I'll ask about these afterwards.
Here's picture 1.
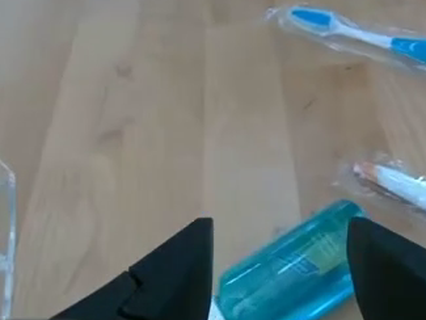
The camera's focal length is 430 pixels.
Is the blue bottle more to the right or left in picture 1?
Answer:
Right
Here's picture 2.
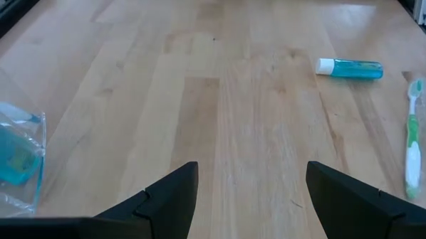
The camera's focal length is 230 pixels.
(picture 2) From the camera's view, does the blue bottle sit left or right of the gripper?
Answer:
Right
